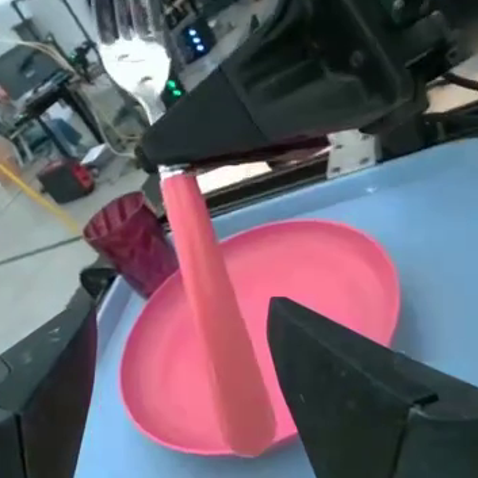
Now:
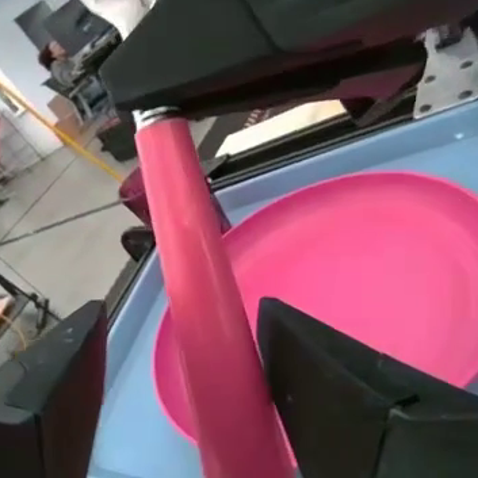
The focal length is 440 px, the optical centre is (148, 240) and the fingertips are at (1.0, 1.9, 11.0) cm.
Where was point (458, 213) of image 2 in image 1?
[358, 253]
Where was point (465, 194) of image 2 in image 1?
[362, 238]
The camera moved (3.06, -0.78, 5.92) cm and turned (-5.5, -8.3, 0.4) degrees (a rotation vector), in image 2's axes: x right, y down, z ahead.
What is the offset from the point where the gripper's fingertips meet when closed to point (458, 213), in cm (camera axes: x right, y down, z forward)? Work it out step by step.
Same point in image 1: (358, 253)
Lens distortion: small
With the camera's turn undone = (358, 253) rotated by (5.5, 8.3, -0.4) degrees = (443, 208)
Parallax in x = 443 − 458 = -15 px
Pixels from centre = 443 − 148 = 295 px
Depth = (focal length × move right − pixels from centre × move ahead) / parallax = (440 × 3.06 − 295 × 5.92) / (-15) = (1346.4 − 1746.4) / (-15) = -400 / (-15) = 26.7 cm
Right of the camera ≈ 19.1 cm
Down from the camera ≈ -1.7 cm
Offset = (right, down, depth) − fingertips = (19.1, -1.7, 26.7) − (1.0, 1.9, 11.0) = (18.1, -3.6, 15.7) cm
Between the fingers? no
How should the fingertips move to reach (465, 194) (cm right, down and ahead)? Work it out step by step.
Same point in image 1: (362, 238)
Lens distortion: small, but there's too little parallax to triangulate reliably
Estimated depth ≈ 27.1 cm
Right of the camera ≈ 19.8 cm
Down from the camera ≈ -2.9 cm
Offset = (right, down, depth) − fingertips = (19.8, -2.9, 27.1) − (1.0, 1.9, 11.0) = (18.8, -4.8, 16.1) cm
Between the fingers? no
